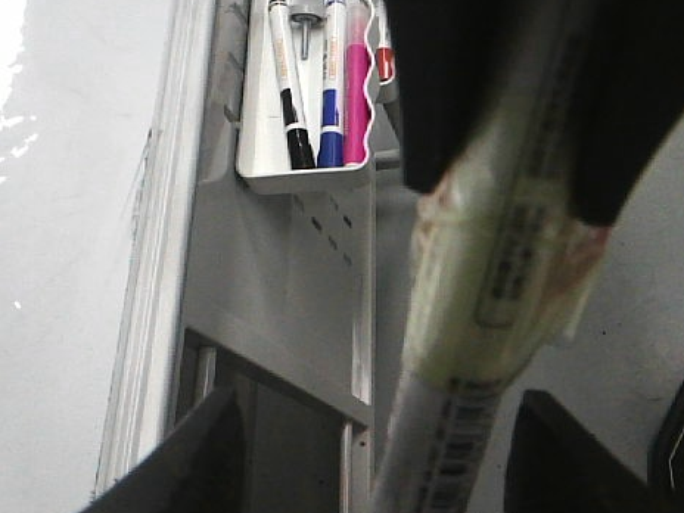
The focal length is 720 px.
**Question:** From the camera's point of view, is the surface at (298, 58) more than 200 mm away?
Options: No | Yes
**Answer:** Yes

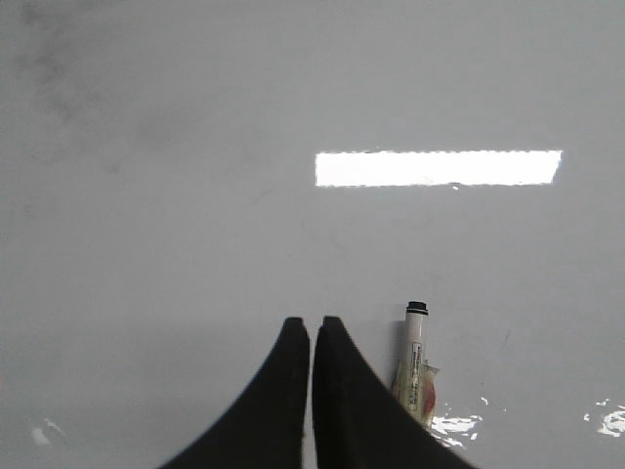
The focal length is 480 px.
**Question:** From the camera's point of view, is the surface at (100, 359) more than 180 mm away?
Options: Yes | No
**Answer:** Yes

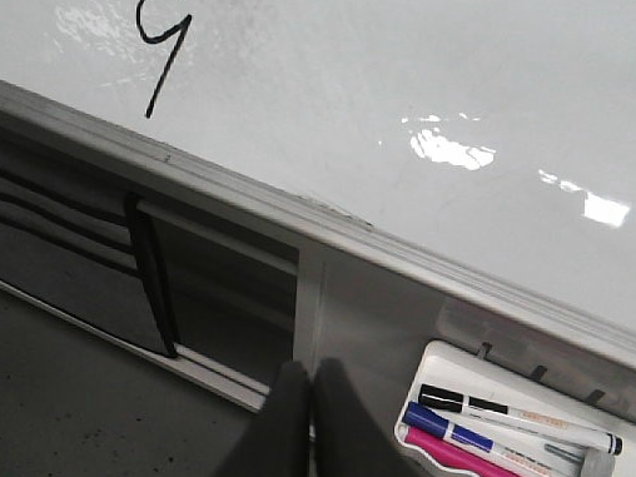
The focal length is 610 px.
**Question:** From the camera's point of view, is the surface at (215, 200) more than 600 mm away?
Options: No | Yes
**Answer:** No

